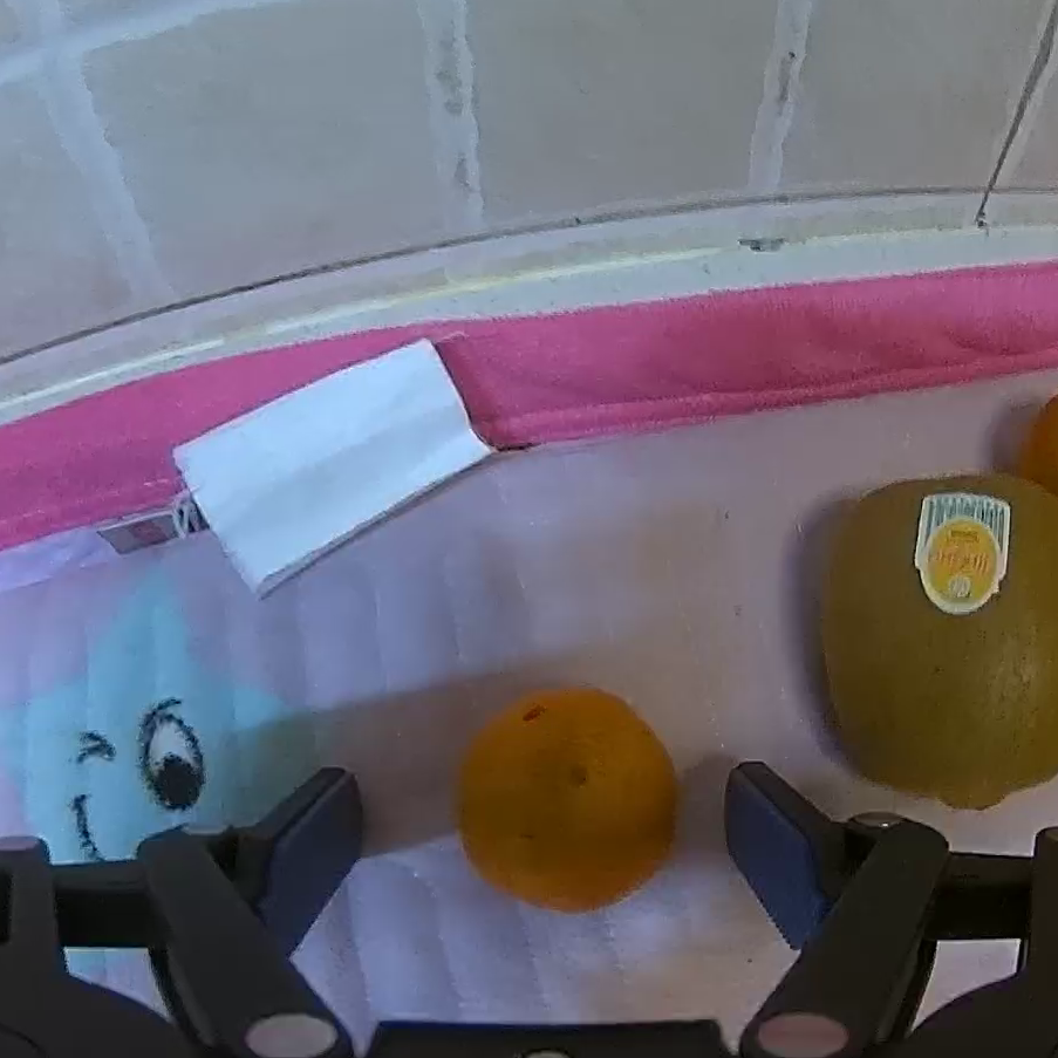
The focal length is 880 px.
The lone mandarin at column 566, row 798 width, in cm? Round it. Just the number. 4
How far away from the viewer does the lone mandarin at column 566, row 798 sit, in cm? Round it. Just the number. 14
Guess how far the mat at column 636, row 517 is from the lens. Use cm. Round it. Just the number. 19
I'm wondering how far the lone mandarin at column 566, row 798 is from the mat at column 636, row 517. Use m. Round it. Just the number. 0.07
